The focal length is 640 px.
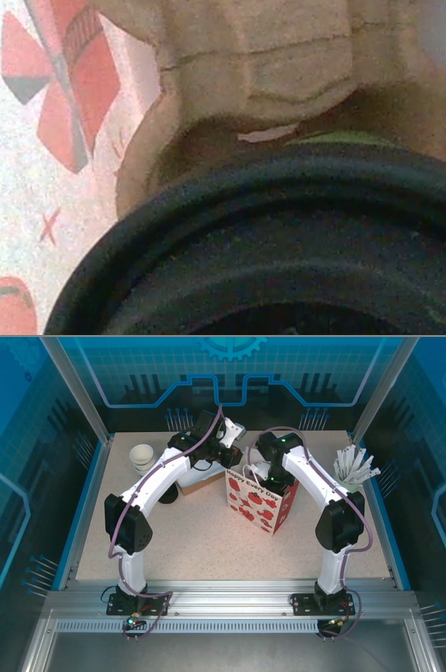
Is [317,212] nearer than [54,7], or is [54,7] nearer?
[317,212]

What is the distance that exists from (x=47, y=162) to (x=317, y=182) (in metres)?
0.093

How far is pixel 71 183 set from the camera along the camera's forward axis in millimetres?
171

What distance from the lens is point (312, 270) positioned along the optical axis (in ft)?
0.232

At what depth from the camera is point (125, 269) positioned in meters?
0.092

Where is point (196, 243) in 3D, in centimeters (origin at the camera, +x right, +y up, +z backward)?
(-0.3, -1.0, -8.7)

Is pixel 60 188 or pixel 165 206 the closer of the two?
pixel 165 206

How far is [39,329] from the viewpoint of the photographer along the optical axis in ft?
0.484

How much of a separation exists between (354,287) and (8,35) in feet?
0.354

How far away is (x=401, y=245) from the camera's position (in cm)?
7.7

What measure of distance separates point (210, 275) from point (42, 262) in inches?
3.48

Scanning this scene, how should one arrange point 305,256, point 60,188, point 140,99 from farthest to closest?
point 140,99, point 60,188, point 305,256

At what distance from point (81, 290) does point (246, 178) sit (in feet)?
0.097

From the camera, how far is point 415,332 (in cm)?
7.0

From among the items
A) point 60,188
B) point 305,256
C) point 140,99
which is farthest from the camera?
point 140,99

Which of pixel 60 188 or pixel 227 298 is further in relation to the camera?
pixel 60 188

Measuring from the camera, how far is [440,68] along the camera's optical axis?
170 mm

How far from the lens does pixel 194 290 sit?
74 millimetres

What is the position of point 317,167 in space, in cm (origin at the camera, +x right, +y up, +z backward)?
(1.3, 0.0, -8.4)

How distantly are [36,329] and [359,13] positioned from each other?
11.0 centimetres

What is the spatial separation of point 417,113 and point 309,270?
116 mm

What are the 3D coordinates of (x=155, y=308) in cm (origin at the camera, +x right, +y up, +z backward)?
(-0.8, -1.7, -7.5)

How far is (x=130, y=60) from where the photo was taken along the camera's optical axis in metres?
0.213
